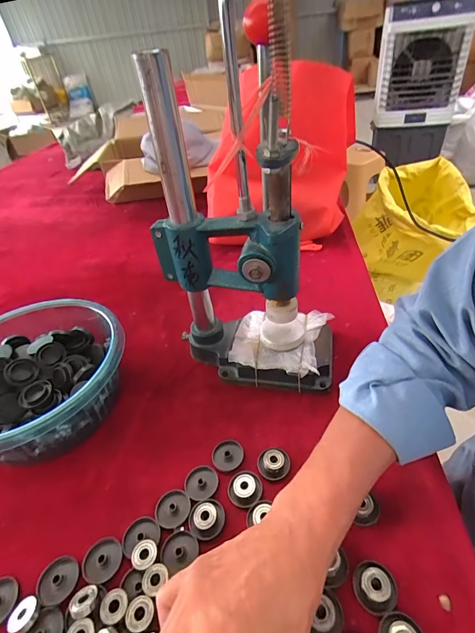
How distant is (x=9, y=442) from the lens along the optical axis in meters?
0.320

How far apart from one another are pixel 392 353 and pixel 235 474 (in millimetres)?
200

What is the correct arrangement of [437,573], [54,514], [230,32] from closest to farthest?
[230,32] < [437,573] < [54,514]

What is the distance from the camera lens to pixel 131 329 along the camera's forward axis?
54.7 centimetres

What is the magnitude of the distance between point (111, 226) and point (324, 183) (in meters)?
0.524

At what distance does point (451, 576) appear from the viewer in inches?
10.94

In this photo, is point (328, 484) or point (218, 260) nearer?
point (328, 484)

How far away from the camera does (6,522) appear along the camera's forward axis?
0.346 meters

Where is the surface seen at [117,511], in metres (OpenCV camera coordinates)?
(-0.116, 0.190, 0.340)

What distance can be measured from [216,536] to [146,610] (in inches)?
2.82

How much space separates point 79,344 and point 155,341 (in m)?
0.107

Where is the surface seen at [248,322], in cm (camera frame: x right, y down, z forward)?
(1.6, 0.8, 48.5)

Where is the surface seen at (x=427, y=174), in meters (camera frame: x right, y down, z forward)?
(0.669, -0.499, 1.132)

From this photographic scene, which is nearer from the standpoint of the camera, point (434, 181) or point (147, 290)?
point (147, 290)

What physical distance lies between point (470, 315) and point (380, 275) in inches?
38.96

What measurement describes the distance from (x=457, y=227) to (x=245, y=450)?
3.599ft

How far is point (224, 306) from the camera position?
0.559m

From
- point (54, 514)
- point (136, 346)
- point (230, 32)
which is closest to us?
point (230, 32)

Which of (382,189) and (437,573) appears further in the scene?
(382,189)

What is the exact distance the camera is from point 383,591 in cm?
26.4

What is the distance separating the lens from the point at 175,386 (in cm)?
45.3

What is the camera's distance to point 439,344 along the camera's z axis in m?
0.304

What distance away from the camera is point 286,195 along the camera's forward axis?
311mm
